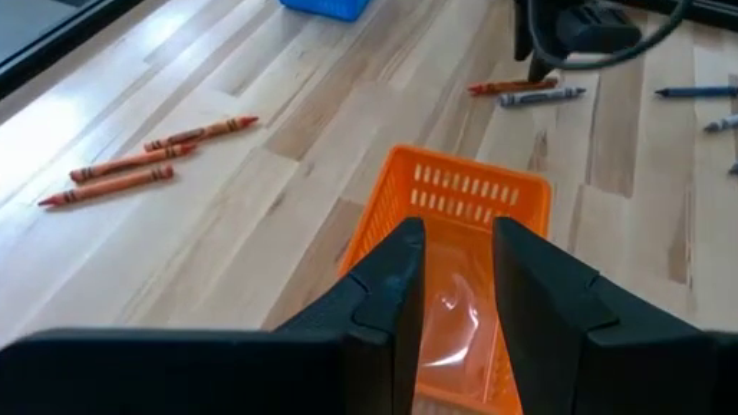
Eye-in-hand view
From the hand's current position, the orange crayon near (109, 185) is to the left.
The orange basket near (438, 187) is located 229mm from the end effector's fingertips.
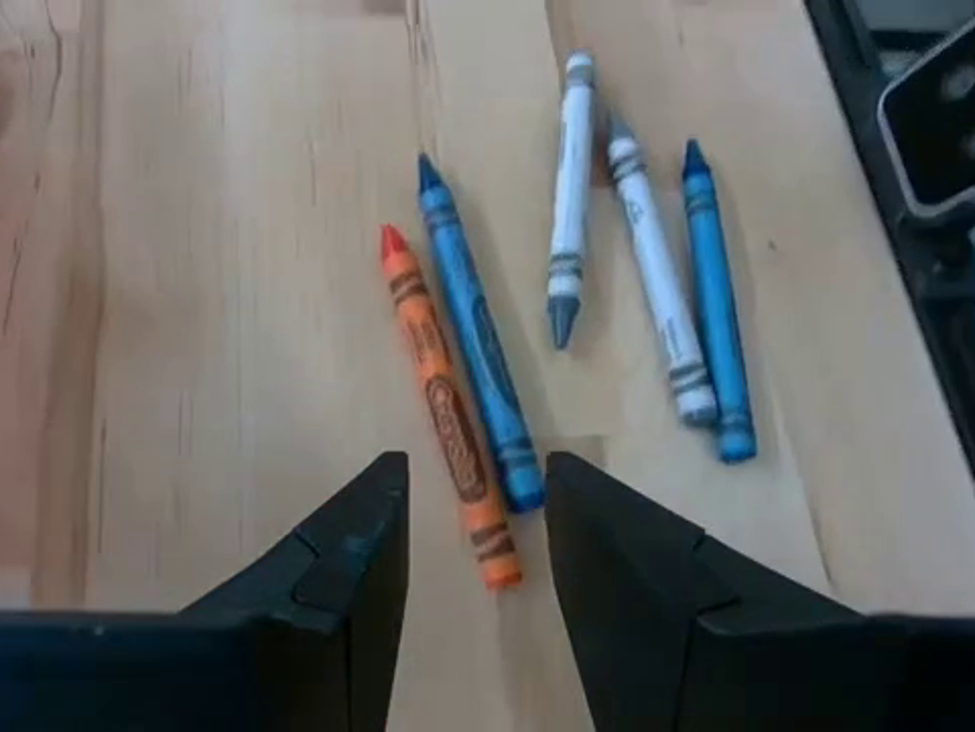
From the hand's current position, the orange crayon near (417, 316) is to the left.
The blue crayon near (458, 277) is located 65mm from the end effector's fingertips.
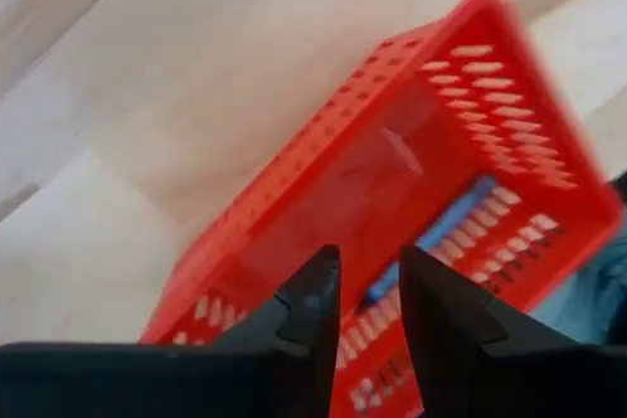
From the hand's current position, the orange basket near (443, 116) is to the right.
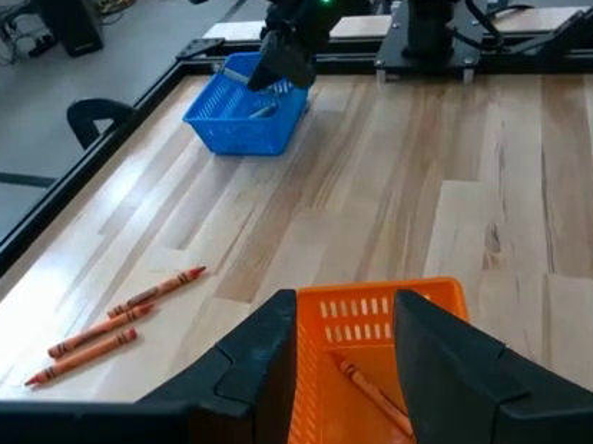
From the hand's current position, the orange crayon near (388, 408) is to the right.
